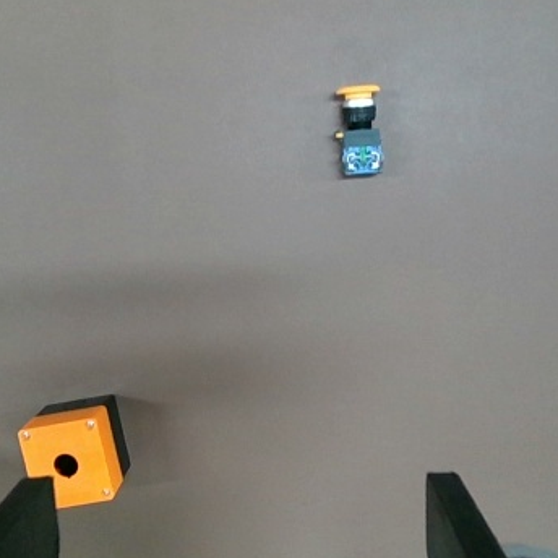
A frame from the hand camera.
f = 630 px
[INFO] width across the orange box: 8.8 cm.
